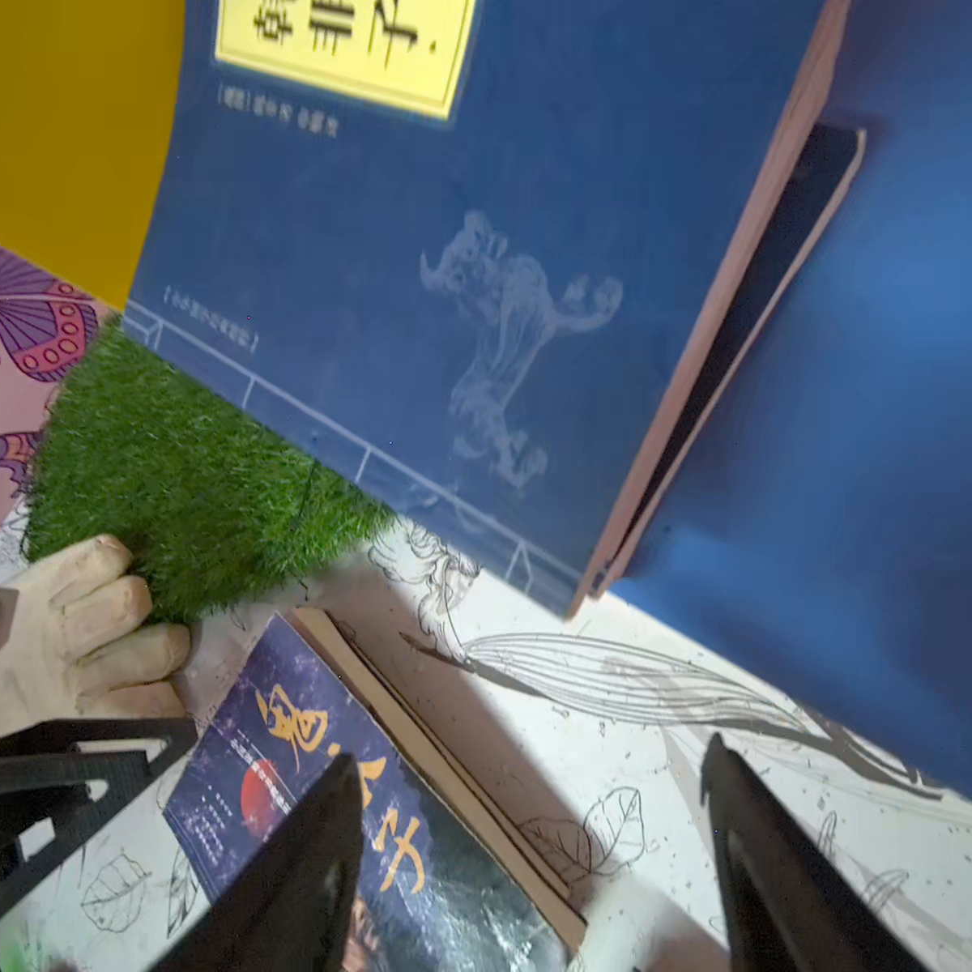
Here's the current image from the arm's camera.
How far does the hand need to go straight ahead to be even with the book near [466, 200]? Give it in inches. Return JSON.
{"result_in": 3.3}
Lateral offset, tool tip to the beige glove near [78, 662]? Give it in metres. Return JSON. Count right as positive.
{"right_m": -0.308}
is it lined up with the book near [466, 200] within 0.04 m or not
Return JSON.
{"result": false}
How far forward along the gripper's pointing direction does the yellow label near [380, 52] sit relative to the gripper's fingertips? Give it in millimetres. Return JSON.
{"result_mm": 113}
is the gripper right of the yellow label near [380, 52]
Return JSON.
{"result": true}
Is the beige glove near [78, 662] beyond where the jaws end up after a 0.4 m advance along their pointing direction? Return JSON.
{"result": false}
